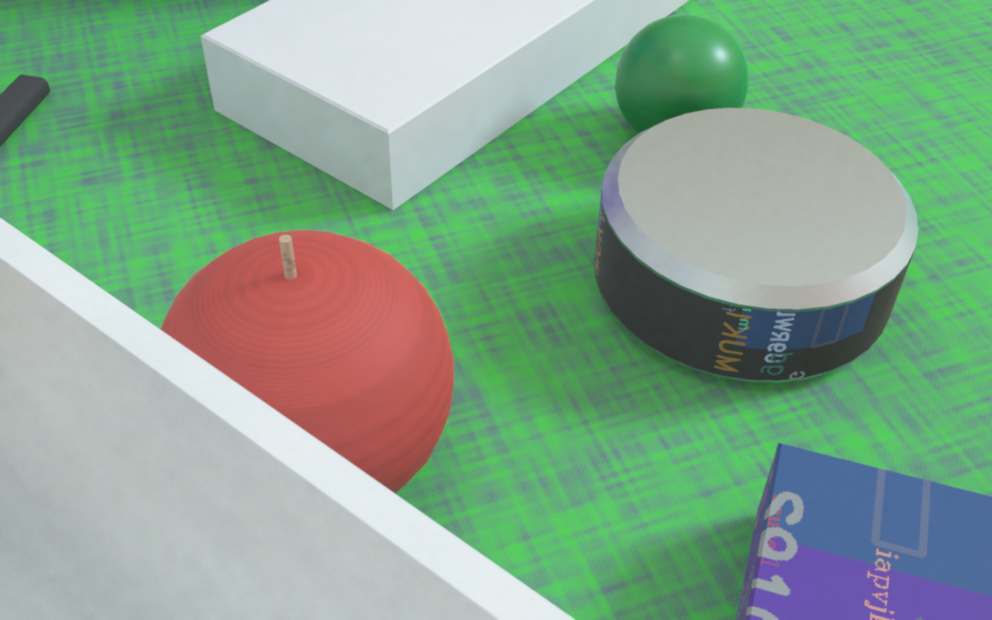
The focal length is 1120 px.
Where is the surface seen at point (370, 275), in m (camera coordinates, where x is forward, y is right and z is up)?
(0.240, -0.027, 0.007)

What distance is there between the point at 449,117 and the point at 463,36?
0.112 feet

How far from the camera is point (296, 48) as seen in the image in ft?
1.175

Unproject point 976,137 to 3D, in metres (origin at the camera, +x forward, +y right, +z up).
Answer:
(0.382, 0.164, 0.059)

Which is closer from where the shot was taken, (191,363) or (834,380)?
(191,363)

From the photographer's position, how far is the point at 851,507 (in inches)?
9.31

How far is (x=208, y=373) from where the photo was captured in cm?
13.7

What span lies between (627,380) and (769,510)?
7.1 centimetres

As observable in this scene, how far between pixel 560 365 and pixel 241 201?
11.9 cm

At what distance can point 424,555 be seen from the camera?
0.390 feet

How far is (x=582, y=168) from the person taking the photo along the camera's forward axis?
36.5 centimetres

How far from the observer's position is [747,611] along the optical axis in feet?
0.719

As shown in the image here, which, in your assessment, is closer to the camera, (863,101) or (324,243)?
(324,243)

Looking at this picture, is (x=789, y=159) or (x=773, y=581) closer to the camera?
(x=773, y=581)

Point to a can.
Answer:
[752, 244]

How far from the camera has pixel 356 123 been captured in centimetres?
33.5

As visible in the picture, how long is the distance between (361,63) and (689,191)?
11.7cm

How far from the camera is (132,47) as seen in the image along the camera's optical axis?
41.3 cm
